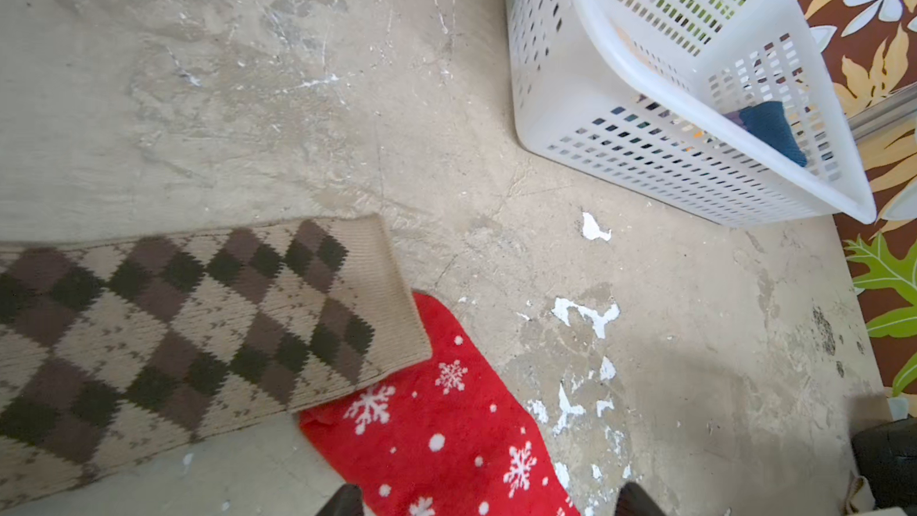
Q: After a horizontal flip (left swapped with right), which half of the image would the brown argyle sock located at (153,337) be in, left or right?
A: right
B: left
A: A
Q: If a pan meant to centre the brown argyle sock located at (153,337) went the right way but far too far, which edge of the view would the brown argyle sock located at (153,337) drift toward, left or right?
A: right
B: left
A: A
